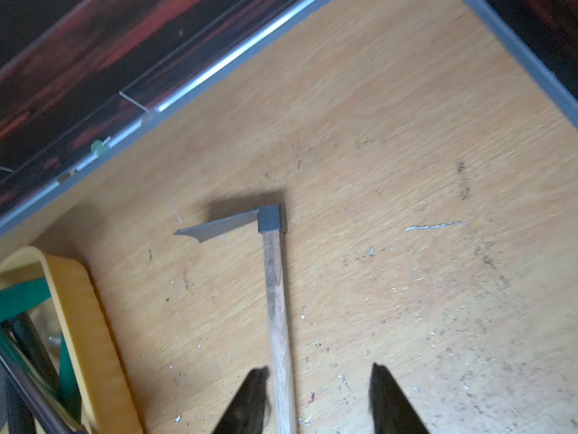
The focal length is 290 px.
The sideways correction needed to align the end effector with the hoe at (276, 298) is 4.3cm left.
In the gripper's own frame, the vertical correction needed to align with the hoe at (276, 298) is 14.7cm down.
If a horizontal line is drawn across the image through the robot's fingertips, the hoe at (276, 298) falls above it.
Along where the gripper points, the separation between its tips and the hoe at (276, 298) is 20.8cm.
